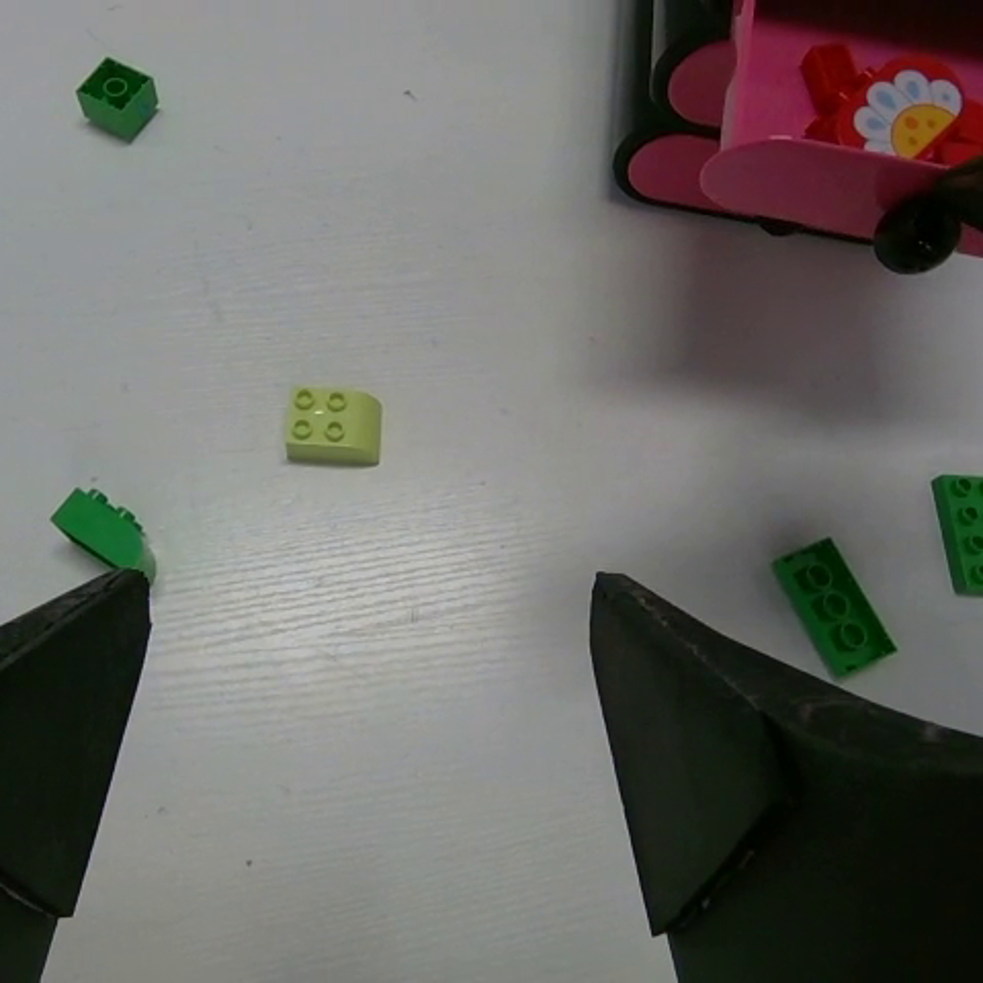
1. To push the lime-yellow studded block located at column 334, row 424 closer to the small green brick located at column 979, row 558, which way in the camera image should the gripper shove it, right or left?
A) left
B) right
B
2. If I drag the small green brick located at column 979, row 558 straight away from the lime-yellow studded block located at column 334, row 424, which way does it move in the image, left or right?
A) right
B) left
A
